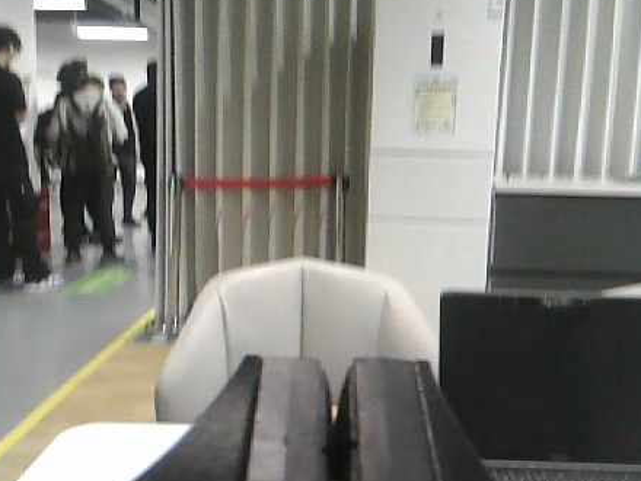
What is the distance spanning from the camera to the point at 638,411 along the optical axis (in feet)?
2.802

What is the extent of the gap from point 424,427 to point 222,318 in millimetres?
1125

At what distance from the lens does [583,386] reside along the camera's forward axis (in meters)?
0.855

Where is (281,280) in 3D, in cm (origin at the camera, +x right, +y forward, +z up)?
(-6.7, 124.4, -7.0)

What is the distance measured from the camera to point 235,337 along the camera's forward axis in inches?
47.29

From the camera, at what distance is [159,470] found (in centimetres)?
8.1

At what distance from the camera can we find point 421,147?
3.320 meters

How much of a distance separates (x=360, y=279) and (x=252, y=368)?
3.772 feet

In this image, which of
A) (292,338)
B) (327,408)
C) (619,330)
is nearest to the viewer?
(327,408)

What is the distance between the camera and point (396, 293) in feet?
4.061

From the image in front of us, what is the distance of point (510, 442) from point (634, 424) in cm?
15.0

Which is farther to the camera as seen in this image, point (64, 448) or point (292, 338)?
point (292, 338)

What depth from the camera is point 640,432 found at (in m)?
0.854

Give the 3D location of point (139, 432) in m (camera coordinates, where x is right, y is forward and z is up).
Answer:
(-0.235, 0.932, -0.248)

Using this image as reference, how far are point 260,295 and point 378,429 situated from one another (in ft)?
3.734

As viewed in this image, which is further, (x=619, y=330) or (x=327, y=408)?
(x=619, y=330)

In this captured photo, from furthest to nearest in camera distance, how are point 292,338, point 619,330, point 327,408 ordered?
point 292,338 → point 619,330 → point 327,408

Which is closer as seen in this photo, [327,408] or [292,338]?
[327,408]

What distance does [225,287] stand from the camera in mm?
1225

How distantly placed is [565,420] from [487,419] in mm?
94

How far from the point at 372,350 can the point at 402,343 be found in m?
0.060

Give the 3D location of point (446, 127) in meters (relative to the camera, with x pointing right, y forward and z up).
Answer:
(0.582, 3.292, 0.521)

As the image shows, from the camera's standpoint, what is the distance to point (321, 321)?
1.236m
